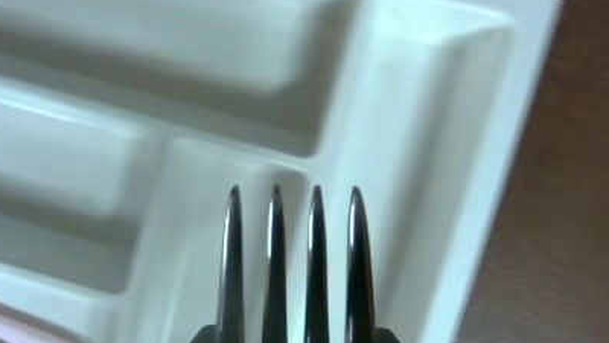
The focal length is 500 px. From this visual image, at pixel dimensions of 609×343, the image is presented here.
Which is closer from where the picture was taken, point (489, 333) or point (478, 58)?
point (478, 58)

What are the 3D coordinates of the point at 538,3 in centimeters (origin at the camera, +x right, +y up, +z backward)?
(11.6, 8.4, -24.8)

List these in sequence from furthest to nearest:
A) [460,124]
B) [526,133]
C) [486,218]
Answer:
1. [526,133]
2. [460,124]
3. [486,218]

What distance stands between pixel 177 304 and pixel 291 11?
200 millimetres

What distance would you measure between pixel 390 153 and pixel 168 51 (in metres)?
0.15

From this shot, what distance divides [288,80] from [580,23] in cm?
17.9

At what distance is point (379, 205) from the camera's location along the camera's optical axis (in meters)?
0.31

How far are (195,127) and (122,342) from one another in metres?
0.13

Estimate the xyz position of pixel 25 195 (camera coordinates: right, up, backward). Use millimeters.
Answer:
(-185, -16, -320)

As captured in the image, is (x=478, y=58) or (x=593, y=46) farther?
(x=593, y=46)

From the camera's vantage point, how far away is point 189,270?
317mm

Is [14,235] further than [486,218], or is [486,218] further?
[14,235]

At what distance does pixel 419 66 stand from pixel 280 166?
104 mm

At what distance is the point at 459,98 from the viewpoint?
0.947 ft

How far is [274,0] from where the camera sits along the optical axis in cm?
30.2

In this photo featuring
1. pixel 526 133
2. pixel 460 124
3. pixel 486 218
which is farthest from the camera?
pixel 526 133

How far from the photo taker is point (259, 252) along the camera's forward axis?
310 millimetres

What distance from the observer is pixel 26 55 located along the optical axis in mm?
316

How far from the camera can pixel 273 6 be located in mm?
304

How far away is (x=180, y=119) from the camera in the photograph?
0.28 metres

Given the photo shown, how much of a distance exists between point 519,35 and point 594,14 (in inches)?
3.34

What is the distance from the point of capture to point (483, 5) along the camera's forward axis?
25.0 cm

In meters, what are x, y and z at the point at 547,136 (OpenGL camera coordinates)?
(0.148, 0.021, -0.304)
